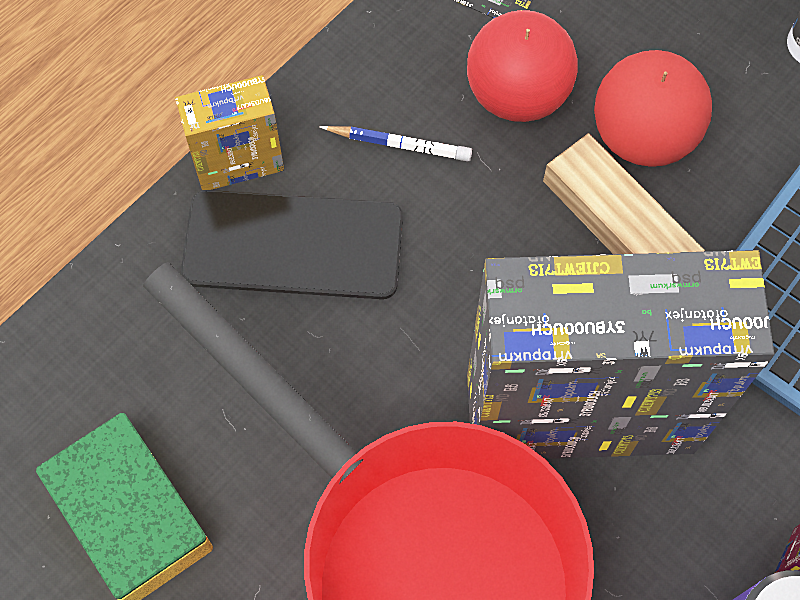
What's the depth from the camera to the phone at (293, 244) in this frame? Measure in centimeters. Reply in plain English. The depth of the phone at (293, 244) is 93.8 cm.
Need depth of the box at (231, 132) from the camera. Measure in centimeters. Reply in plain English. By my estimate, the box at (231, 132) is 89.6 cm from the camera.
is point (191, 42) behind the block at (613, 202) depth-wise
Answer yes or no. yes
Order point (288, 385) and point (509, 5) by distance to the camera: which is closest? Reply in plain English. For point (288, 385) versus point (509, 5), closer to the camera is point (288, 385).
